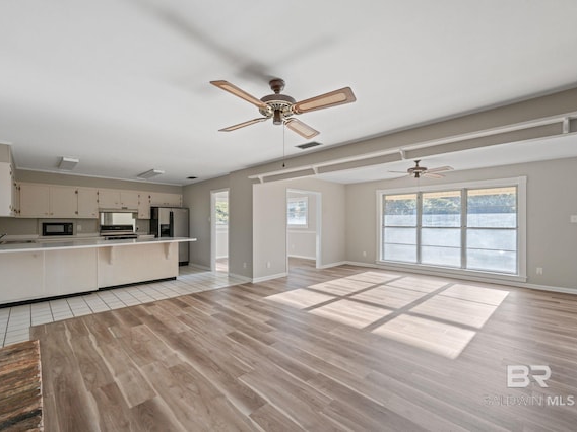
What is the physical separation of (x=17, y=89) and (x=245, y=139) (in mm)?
2357

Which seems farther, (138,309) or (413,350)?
(138,309)

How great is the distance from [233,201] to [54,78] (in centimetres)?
427

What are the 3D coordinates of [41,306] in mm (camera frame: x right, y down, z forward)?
(-3804, 1396, 4184)

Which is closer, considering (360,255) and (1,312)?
(1,312)

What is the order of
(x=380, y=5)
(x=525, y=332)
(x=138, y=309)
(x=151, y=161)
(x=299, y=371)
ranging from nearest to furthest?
(x=380, y=5), (x=299, y=371), (x=525, y=332), (x=138, y=309), (x=151, y=161)

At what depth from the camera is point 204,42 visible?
1828 mm

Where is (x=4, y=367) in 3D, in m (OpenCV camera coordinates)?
(-1.32, 0.71, 1.26)

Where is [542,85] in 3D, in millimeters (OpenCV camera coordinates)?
(2216, -1139, 2462)

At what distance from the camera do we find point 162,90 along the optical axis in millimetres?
2495

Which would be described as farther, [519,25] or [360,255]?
[360,255]

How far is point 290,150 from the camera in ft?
15.3

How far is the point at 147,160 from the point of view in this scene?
207 inches

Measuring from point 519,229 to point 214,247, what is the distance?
6826 mm

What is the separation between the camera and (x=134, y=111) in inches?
116

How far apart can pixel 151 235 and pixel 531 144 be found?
845 cm

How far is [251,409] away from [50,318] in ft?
11.2

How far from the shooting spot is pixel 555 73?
89.4 inches

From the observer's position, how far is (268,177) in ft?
18.8

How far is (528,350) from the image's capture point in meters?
2.87

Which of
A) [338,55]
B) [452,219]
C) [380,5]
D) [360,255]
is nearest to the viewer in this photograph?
[380,5]

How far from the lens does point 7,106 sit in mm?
2766

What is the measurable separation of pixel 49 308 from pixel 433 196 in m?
8.01
